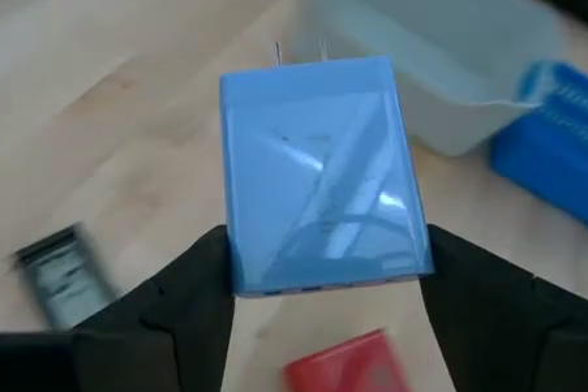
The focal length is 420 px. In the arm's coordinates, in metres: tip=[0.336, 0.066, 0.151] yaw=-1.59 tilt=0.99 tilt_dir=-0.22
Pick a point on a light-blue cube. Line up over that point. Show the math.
Light-blue cube: pixel (321, 171)
Going straight down, the gripper lands at: (324, 239)
Gap right in the picture ≈ -0.008 m
Gap up in the picture ≈ 0.008 m
Picture right, in the arm's axes = (cos(yaw), sin(yaw)) = (cos(-1.59), sin(-1.59)) = (-0.019, -1.000)
Picture up, in the arm's axes = (-sin(yaw), cos(yaw)) = (1.000, -0.019)
Move = gap right × picture right + gap up × picture up = -0.008 × (-0.019, -1.000) + 0.008 × (1.000, -0.019) = (0.008, 0.008) m
New position = tip + move = (0.336, 0.066) + (0.008, 0.008) = (0.344, 0.074) m
Length of the move = √(0.008² + 0.008²) = 0.011 m
Lined up before the move (within 0.02 m)? 0.011 < 0.02, so yes
